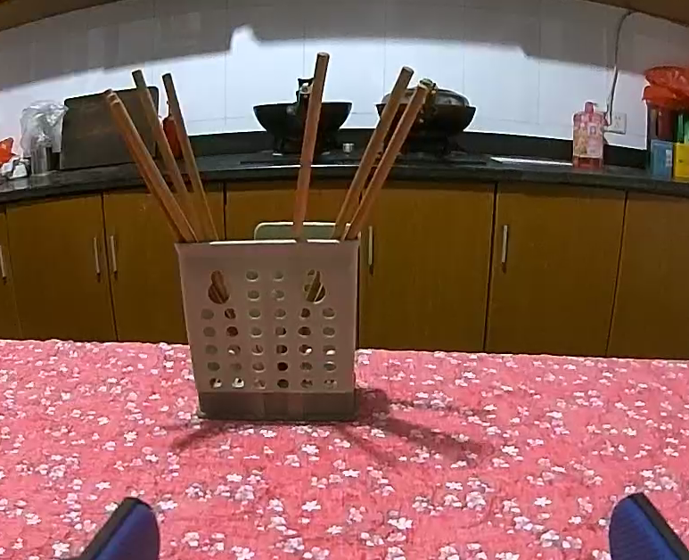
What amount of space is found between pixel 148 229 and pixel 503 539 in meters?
1.454

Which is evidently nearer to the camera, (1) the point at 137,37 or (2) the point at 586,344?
(2) the point at 586,344

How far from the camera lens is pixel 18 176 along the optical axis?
6.420ft

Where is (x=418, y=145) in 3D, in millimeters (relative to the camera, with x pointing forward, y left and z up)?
(1741, -234, 440)

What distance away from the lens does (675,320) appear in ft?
5.190

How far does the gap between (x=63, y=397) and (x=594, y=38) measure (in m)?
2.201

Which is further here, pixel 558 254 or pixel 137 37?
pixel 137 37

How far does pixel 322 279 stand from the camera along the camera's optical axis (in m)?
0.392

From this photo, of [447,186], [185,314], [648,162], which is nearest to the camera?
[185,314]

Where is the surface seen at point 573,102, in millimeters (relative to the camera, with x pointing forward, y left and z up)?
(1967, -886, 727)

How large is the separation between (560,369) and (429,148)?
1.328 meters

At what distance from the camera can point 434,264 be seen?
1.560m

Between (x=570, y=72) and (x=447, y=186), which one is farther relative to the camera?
(x=570, y=72)

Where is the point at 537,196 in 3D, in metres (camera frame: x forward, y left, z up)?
(1.503, -0.550, 0.251)

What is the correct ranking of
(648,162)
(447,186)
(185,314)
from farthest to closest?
(648,162) > (447,186) > (185,314)

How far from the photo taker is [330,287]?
394 mm

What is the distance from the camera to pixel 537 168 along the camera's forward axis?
5.187ft

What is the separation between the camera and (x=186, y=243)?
383 mm

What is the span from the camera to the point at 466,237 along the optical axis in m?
1.536

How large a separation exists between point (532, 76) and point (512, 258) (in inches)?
34.41

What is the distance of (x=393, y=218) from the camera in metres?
1.527

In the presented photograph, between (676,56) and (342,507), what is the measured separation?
2.389 m

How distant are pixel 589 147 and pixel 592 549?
6.343 feet
